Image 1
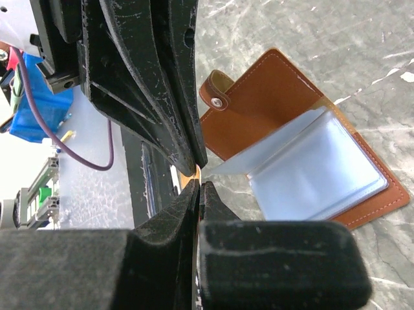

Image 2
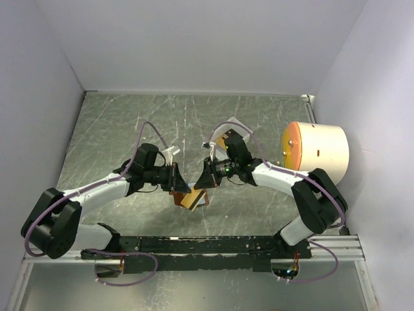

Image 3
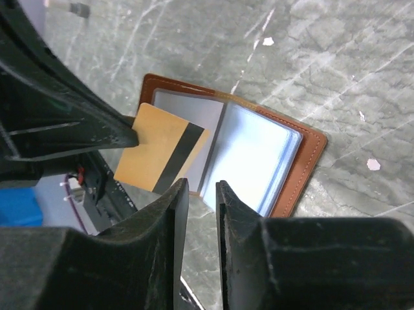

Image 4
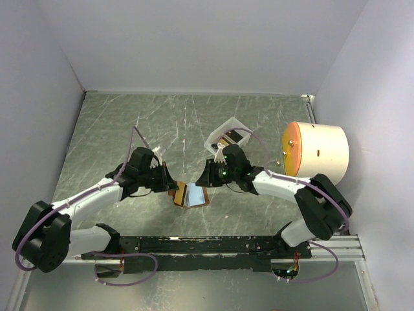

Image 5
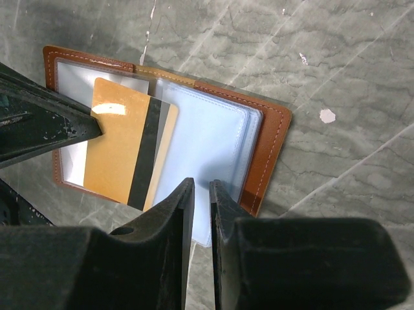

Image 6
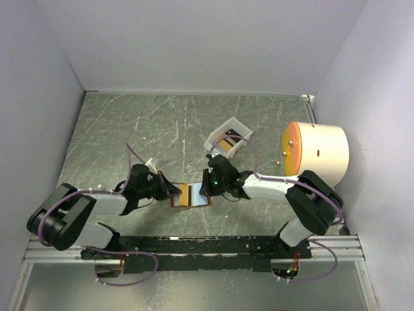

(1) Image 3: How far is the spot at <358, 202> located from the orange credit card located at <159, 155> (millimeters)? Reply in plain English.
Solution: That's roughly 142mm.
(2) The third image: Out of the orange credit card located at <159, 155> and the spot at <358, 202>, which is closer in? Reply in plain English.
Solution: The spot at <358, 202> is nearer the lens.
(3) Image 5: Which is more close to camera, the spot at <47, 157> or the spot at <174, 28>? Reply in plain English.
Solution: the spot at <174, 28>
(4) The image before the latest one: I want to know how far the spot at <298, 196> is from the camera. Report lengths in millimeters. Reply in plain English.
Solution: Roughly 142mm.
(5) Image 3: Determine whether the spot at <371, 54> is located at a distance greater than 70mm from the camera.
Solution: yes
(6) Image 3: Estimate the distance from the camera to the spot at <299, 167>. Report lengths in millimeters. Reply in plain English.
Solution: The depth is 177mm.
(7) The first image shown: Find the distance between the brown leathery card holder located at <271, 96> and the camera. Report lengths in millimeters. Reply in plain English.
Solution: 206mm or so.
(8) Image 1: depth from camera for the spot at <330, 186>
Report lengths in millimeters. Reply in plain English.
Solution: Estimated at 190mm.
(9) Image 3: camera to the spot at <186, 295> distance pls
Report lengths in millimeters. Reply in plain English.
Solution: 289mm or so.
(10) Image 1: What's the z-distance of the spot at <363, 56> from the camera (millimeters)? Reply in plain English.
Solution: Maybe 195mm.
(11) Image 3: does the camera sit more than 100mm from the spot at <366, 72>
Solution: yes
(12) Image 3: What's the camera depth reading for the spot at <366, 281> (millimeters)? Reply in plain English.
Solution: The depth is 29mm.
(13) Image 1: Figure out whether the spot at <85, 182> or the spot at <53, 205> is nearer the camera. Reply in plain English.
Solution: the spot at <85, 182>
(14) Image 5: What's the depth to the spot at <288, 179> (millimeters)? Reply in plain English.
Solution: About 142mm from the camera.
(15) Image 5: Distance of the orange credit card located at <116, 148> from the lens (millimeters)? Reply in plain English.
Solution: I'd say 168mm.
